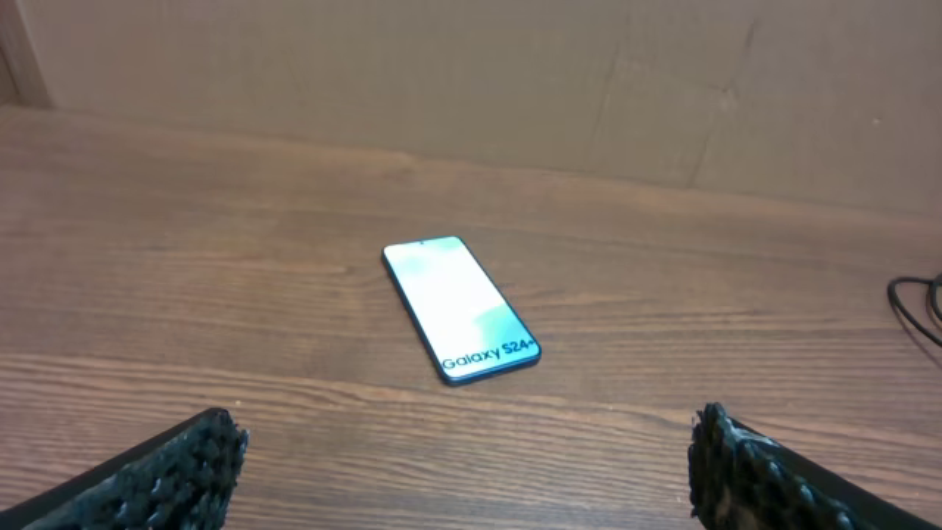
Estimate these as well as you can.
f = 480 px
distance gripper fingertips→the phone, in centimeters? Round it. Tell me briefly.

Roughly 27 cm.

